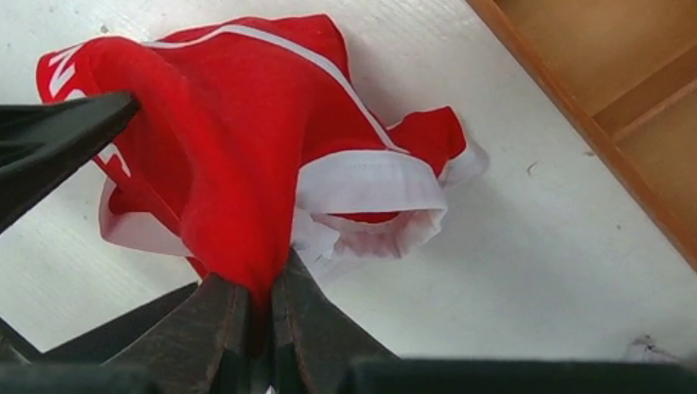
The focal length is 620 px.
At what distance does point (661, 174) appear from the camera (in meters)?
0.332

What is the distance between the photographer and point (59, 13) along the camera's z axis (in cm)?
35.9

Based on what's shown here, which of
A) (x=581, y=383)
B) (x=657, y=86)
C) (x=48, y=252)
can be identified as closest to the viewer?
(x=581, y=383)

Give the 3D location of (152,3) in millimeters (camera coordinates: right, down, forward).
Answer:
(-114, -113, 349)

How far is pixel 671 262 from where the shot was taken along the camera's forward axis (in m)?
0.347

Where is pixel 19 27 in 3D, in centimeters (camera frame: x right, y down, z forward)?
(-20.6, -10.6, 36.5)

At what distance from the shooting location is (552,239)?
1.157 ft

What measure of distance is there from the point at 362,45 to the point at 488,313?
0.550 ft

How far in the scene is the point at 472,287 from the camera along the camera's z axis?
0.366m

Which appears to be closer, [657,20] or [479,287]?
[657,20]

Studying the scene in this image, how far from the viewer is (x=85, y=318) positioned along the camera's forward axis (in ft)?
1.356

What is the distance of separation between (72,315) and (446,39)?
30.5cm

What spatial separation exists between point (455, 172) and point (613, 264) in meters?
0.096

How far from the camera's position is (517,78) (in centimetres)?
33.3

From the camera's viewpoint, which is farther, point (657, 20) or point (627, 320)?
point (627, 320)

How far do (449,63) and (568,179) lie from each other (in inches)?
3.44

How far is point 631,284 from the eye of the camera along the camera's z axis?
35.3 cm

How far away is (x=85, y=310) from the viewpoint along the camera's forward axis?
1.350 ft

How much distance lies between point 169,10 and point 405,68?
0.139m

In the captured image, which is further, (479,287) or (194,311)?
(479,287)

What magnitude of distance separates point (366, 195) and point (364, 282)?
185 mm

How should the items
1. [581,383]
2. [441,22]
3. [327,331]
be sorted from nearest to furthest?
[581,383] → [327,331] → [441,22]

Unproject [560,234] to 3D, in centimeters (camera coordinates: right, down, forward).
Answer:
(11.2, 2.0, 35.1)
